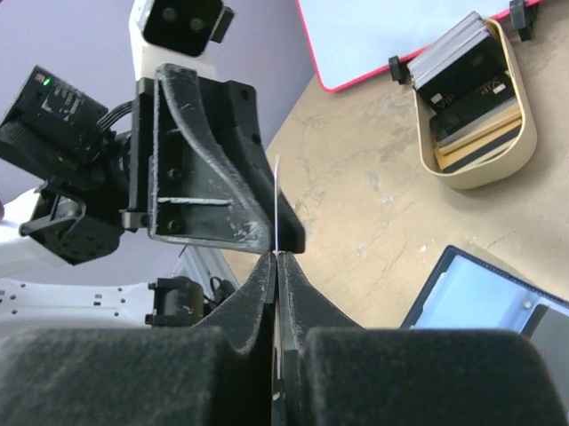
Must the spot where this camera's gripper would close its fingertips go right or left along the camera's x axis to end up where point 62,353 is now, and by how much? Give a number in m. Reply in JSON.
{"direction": "left", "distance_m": 0.016}

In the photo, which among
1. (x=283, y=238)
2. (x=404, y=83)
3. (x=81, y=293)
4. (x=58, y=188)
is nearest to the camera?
(x=283, y=238)

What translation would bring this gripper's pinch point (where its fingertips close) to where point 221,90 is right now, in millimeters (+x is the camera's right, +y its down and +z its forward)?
(-36, -94, 94)

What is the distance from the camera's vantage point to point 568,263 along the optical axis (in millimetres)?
312

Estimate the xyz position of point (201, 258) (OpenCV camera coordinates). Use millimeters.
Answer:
(-165, 91, 763)

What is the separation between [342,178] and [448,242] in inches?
7.69

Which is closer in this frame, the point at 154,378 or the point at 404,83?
the point at 154,378

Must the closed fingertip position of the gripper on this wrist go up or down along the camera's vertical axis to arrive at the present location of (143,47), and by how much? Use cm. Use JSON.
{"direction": "up", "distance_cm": 12.0}

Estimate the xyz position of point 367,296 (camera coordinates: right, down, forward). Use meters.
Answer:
(0.096, 0.097, 0.445)

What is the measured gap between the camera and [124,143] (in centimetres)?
27.3

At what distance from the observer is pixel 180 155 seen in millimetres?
226

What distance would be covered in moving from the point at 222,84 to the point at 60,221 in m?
0.178

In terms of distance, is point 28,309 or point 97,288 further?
point 97,288

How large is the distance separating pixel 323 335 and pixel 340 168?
541mm

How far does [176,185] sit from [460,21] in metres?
0.374

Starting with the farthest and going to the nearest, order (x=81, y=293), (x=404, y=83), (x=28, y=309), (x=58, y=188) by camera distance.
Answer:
1. (x=404, y=83)
2. (x=81, y=293)
3. (x=28, y=309)
4. (x=58, y=188)

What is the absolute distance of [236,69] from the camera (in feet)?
2.289

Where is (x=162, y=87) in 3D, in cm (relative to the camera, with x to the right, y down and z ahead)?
(-7.0, -7.2, 22.1)

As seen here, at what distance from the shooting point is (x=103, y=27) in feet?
1.931

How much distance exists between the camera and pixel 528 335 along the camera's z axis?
303 millimetres

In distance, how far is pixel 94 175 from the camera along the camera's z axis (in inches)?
10.98

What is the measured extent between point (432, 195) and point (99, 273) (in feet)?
2.121

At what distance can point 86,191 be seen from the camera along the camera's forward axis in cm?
29.1

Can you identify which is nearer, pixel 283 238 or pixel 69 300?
pixel 283 238

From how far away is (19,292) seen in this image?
0.443 metres

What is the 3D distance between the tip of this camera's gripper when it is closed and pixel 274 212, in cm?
4.6

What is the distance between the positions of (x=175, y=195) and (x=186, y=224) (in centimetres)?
1.8
